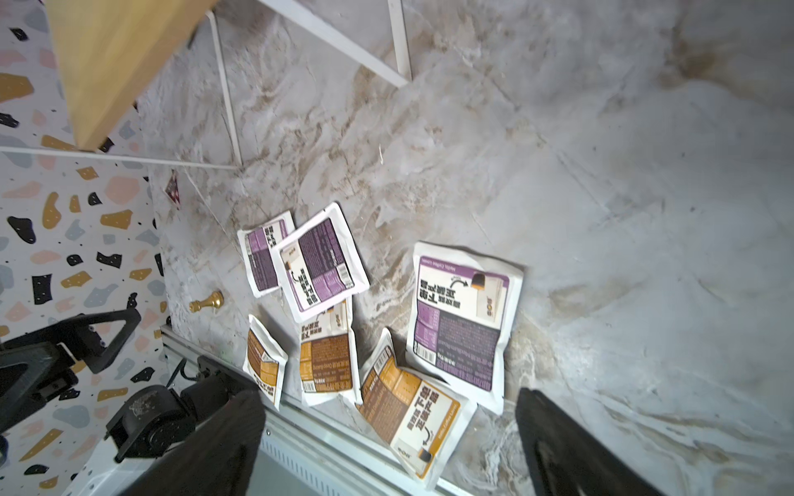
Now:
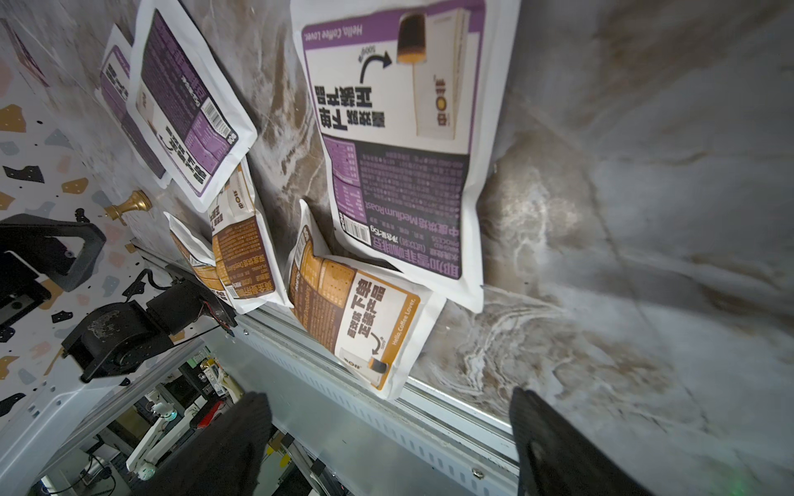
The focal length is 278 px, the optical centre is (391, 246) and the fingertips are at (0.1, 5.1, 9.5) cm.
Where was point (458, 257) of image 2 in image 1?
[491, 378]
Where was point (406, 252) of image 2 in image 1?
[459, 371]
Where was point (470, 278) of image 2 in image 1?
[496, 392]
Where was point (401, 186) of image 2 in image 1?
[463, 336]
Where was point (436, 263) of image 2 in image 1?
[477, 380]
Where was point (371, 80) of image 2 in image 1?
[456, 288]
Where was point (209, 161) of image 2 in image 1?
[325, 294]
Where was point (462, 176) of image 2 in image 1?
[496, 338]
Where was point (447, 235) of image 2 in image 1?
[486, 365]
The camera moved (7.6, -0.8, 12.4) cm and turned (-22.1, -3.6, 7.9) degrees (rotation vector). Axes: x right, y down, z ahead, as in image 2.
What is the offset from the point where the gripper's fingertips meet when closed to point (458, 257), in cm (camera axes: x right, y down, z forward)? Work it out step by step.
Same point in image 1: (491, 378)
Lens distortion: small
Without the rotation = (491, 378) rotated by (22.1, 3.6, -7.9) degrees = (511, 249)
Parallax in x = 511 - 458 = 53 px
Pixels from centre = 511 - 391 = 120 px
Depth = (focal length * move right - pixels from centre * move ahead) / parallax = (278 * 7.6 - 120 * 12.4) / 53 = (2112.8 - 1488) / 53 = 624.8 / 53 = 11.8 cm
Right of the camera = (x - centre x) * depth / focal length = (458 - 391) * 11.8 / 278 = 2.8 cm
Down from the camera = (y - centre y) * depth / focal length = (257 - 246) * 11.8 / 278 = 0.5 cm
Offset = (right, down, depth) - fingertips = (2.8, 0.5, 11.8) - (0.1, 5.1, 9.5) = (2.7, -4.6, 2.3) cm
Would the fingertips close on that exact spot? no
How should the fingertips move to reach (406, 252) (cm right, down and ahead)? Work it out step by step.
Same point in image 1: (459, 371)
Lens distortion: small
Without the rotation = (459, 371) rotated by (22.1, 3.6, -7.9) degrees = (480, 247)
Parallax in x = 480 - 406 = 74 px
Pixels from centre = 480 - 391 = 89 px
Depth = (focal length * move right - pixels from centre * move ahead) / parallax = (278 * 7.6 - 89 * 12.4) / 74 = (2112.8 - 1103.6) / 74 = 1009.2 / 74 = 13.6 cm
Right of the camera = (x - centre x) * depth / focal length = (406 - 391) * 13.6 / 278 = 0.7 cm
Down from the camera = (y - centre y) * depth / focal length = (252 - 246) * 13.6 / 278 = 0.3 cm
Offset = (right, down, depth) - fingertips = (0.7, 0.3, 13.6) - (0.1, 5.1, 9.5) = (0.6, -4.8, 4.1) cm
Would the fingertips close on that exact spot? no
